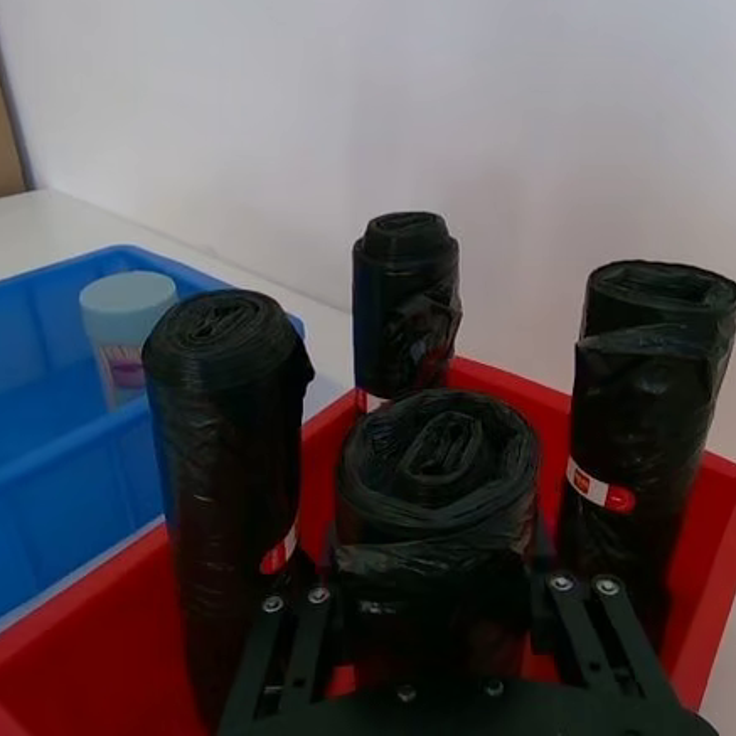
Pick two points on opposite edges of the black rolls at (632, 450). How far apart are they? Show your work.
Physical size: about 4.2 cm
Opposite edges: (570, 439), (699, 462)
Size in pixels = sqrt((699 - 570)^2 + (462 - 439)^2) = 131 px
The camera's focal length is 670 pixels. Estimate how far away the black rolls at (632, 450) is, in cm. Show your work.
Depth = focal length * physical size / size in pixels = 670 * 4.2 / 131 = 21.5 cm
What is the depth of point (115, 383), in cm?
36.2
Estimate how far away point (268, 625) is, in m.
0.132
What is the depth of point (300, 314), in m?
0.527
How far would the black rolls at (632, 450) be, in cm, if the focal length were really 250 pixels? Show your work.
Depth = focal length * physical size / size in pixels = 250 * 4.2 / 131 = 8.0 cm
